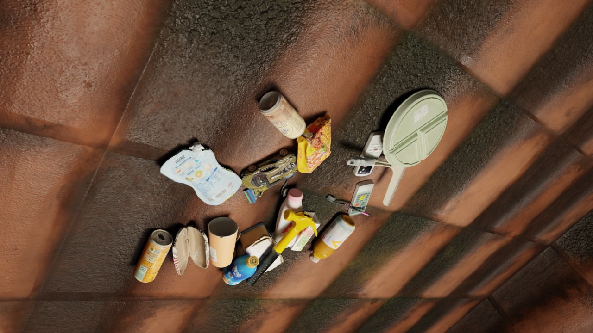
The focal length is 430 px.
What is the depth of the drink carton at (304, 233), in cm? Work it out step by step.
Opposite edges: (314, 212), (298, 251)
Physical size across the line of sight ≈ 12.8 cm
Size in pixels = √((314 - 298)² + (251 - 212)²) = 42 px
Depth = focal length · physical size / size in pixels = 430 · 12.8 / 42 = 131.0 cm
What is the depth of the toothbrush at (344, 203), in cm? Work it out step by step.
Opposite edges: (326, 196), (369, 215)
Physical size across the line of sight ≈ 14.6 cm
Size in pixels = √((369 - 326)² + (215 - 196)²) = 47 px
Depth = focal length · physical size / size in pixels = 430 · 14.6 / 47 = 133.6 cm
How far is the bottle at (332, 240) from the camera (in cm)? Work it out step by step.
Opposite edges: (350, 217), (312, 261)
Physical size across the line of sight ≈ 18.7 cm
Size in pixels = √((350 - 312)² + (261 - 217)²) = 58 px
Depth = focal length · physical size / size in pixels = 430 · 18.7 / 58 = 138.6 cm
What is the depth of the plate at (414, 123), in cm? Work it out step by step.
Opposite edges: (439, 94), (391, 164)
Physical size across the line of sight ≈ 23.2 cm
Size in pixels = √((439 - 391)² + (164 - 94)²) = 85 px
Depth = focal length · physical size / size in pixels = 430 · 23.2 / 85 = 117.4 cm
